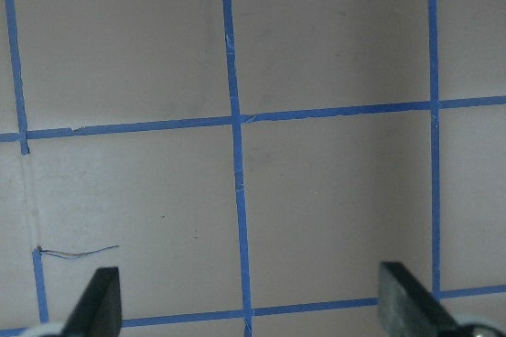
From the end effector fingertips to the blue tape at (37, 260) it is 43.1 centimeters.
